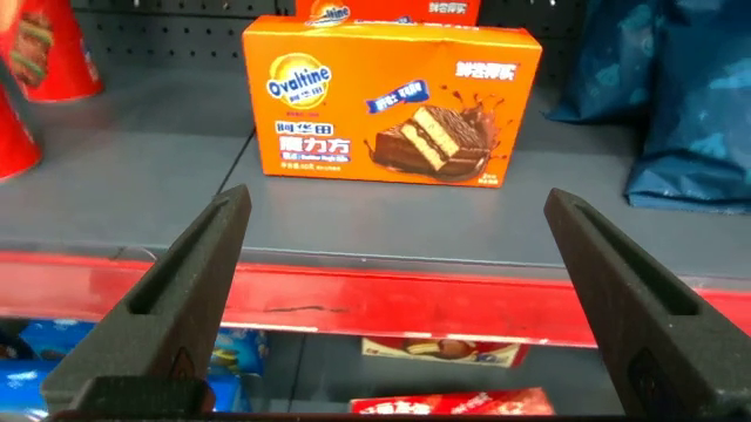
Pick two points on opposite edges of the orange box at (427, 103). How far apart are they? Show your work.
Physical size ≈ 16.5 cm
Edge pixels: (252, 94), (524, 108)
Apparent size = √((524 - 252)² + (108 - 94)²) = 272 px
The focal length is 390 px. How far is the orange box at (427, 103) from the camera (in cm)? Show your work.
Depth = focal length × physical size / apparent size = 390 × 16.5 / 272 = 23.7 cm
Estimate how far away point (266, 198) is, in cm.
25.4
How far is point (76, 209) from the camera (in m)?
0.24
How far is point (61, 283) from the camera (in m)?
0.22
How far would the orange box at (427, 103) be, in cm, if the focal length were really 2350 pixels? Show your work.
Depth = focal length × physical size / apparent size = 2350 × 16.5 / 272 = 142.6 cm
